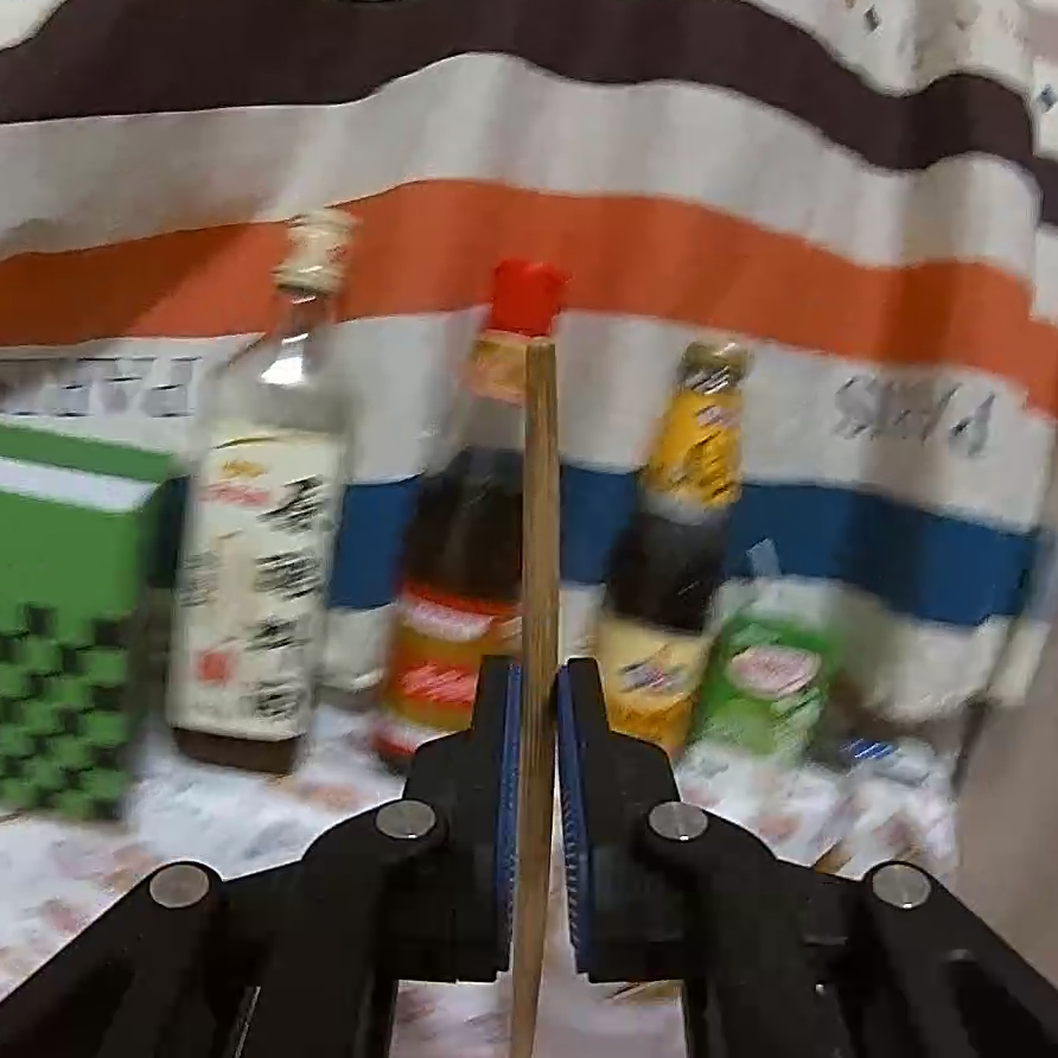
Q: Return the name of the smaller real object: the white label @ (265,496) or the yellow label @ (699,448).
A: The yellow label.
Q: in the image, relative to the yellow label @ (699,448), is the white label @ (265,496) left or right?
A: Left.
